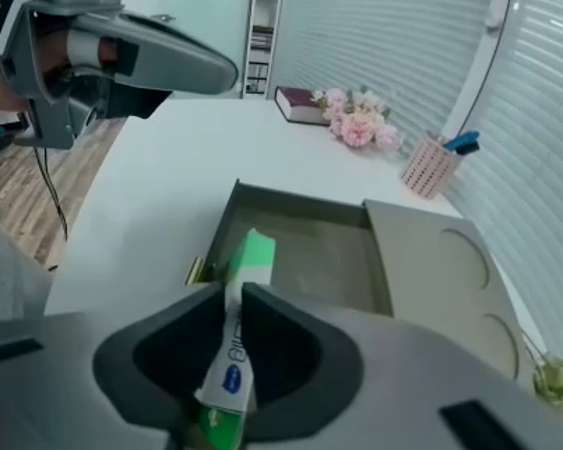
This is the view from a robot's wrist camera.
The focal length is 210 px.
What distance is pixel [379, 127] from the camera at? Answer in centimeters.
About 37.3 cm from the camera.
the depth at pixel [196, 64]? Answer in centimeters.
Around 9.3 cm.
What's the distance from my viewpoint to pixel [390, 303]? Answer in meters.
The depth is 0.179 m.
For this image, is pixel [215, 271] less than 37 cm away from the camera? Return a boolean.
true
